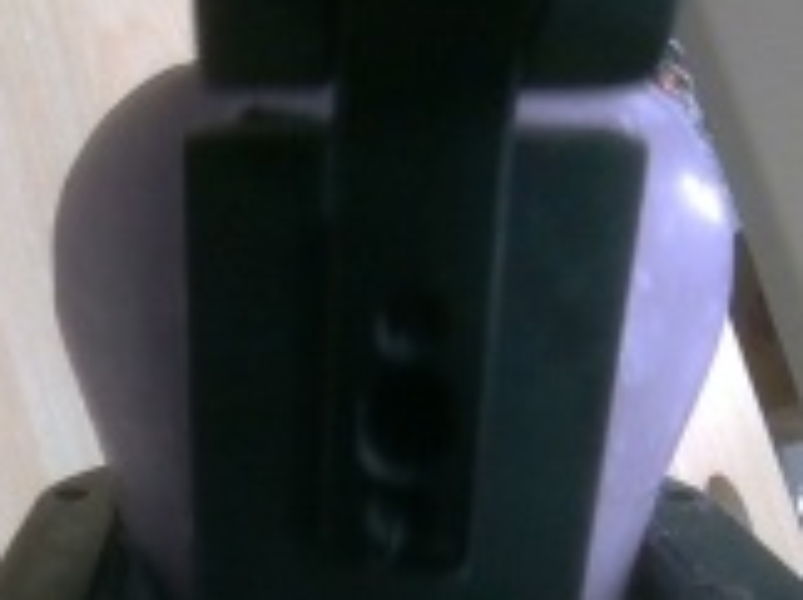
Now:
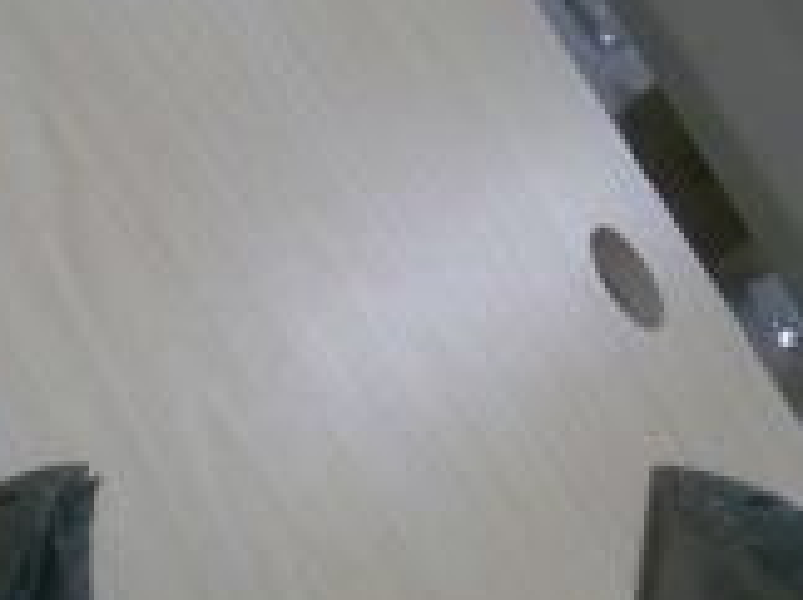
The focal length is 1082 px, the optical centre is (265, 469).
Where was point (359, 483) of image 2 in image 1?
out of view
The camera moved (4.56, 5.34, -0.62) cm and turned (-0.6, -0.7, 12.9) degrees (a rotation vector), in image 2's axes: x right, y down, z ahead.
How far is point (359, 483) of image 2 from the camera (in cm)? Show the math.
In image 1: out of view, so can't triangulate
Depth ≈ 29.6 cm
